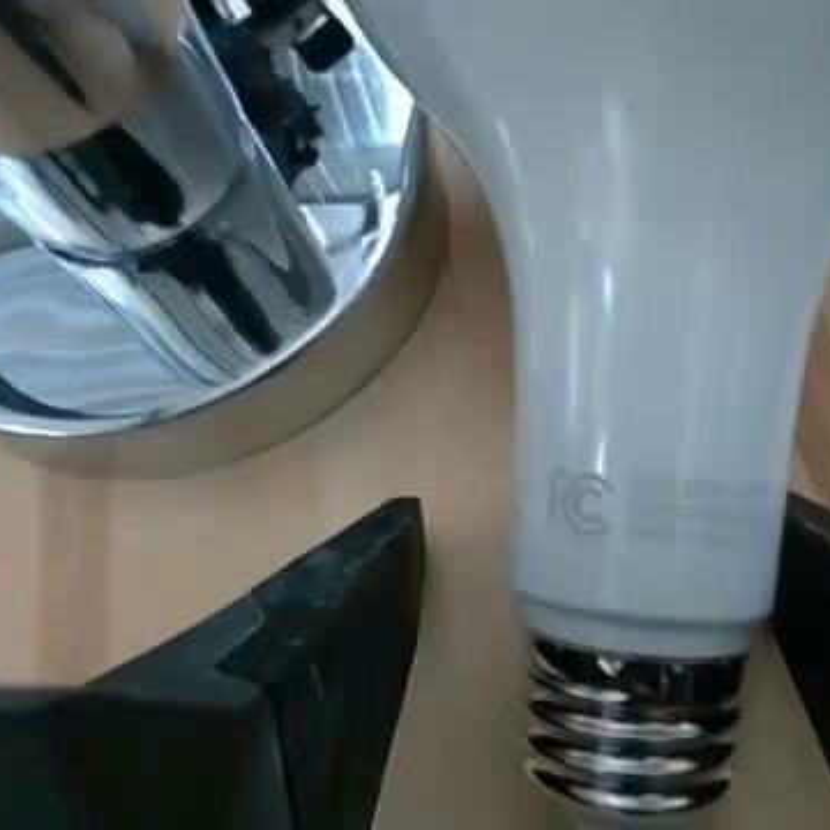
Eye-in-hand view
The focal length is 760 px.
distance left right from fingers to the bulb @ <741, 123>? Give it in cm. Use signs: + is left.

-1.1

How much higher or lower than the tool line is the bulb @ <741, 123>, as seen by the wrist camera? Give it in cm. Positive means up.

5.7

